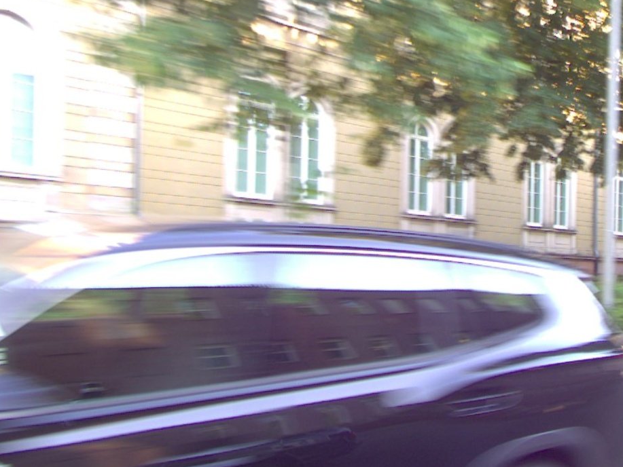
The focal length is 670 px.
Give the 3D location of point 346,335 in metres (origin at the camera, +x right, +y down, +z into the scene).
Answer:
(0.20, 0.53, 3.62)

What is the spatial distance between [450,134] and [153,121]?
29.2 ft

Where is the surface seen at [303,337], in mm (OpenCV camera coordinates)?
(-36, 564, 3845)

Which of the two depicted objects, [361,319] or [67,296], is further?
[361,319]

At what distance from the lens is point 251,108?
5973 mm

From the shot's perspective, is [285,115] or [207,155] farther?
[207,155]

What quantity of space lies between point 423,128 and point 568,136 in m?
10.5

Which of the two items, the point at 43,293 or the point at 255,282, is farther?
the point at 255,282

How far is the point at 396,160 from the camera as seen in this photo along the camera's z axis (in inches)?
883

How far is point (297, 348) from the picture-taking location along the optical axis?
3887 mm

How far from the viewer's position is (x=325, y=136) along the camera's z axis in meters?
21.1

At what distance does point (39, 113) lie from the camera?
16562 mm

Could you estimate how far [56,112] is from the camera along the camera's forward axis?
16.5m

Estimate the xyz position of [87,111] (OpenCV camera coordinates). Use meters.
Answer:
(-5.06, -2.67, 16.90)

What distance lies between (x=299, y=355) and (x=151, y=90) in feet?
7.14

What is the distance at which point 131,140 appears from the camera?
17285 millimetres

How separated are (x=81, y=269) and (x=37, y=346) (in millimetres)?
1399

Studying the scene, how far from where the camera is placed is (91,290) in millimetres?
2070

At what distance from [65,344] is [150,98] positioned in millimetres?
2134

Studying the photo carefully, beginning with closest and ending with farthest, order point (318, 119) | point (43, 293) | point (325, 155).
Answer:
point (43, 293), point (318, 119), point (325, 155)

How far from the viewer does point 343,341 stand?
142 inches

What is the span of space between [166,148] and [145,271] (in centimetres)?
1671

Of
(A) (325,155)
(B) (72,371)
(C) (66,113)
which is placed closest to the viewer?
(B) (72,371)
